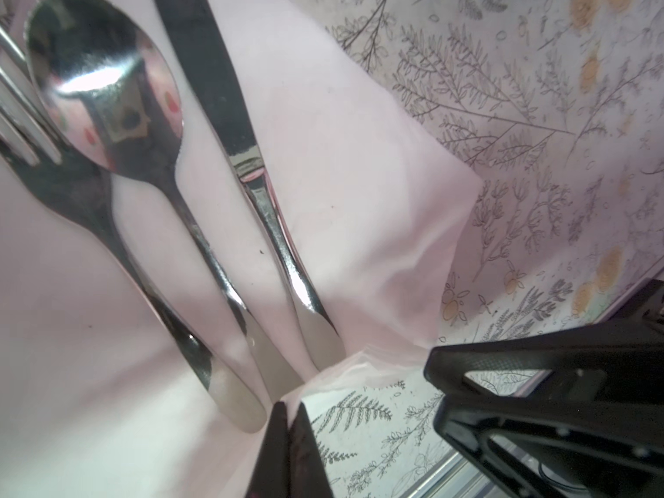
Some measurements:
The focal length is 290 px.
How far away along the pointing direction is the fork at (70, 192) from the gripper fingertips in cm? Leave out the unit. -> 2.8
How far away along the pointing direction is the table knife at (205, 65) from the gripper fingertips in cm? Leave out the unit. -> 5.2
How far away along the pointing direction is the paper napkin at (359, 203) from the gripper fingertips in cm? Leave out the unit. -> 6.6
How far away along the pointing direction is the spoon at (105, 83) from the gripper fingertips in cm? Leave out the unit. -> 2.9
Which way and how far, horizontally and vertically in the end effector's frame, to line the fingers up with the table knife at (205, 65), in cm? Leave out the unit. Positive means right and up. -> [-2.7, 9.5]
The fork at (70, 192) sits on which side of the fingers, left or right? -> left
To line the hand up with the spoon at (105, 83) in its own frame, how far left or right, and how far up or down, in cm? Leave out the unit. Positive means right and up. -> [-4.9, 9.0]
